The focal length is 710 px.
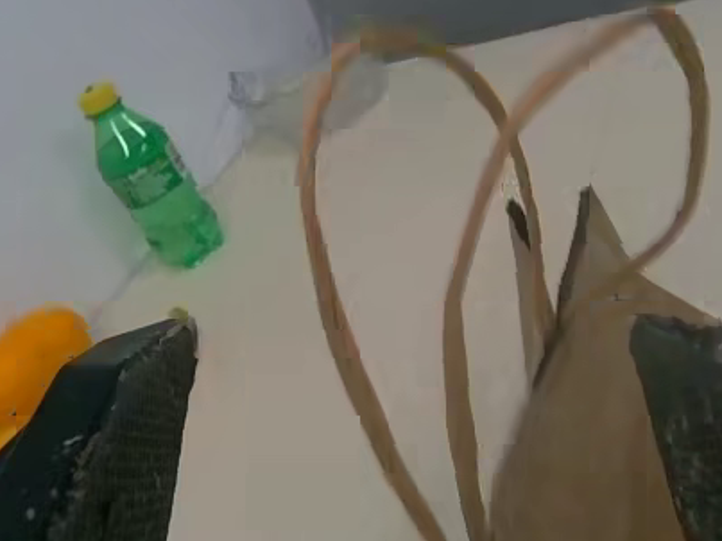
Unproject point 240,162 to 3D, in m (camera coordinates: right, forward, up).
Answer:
(-0.125, 0.744, 0.113)

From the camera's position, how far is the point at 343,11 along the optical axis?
86.4cm

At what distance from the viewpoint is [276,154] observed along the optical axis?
2.364 ft

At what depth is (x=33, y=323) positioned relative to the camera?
0.52m

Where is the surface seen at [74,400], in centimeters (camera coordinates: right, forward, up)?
(-2.9, 7.1, -1.3)

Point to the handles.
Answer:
[395, 201]

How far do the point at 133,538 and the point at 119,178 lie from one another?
1.689ft

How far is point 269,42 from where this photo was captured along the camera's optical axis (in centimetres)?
81.2

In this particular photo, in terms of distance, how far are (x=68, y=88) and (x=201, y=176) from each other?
0.16 m

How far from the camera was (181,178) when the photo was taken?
0.57m

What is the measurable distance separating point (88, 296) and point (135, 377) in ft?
1.86

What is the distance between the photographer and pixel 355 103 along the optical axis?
70.5cm

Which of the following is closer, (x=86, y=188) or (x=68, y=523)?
(x=68, y=523)

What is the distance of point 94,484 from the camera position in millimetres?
66

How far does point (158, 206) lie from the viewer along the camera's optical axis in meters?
0.57

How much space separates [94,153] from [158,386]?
22.74 inches
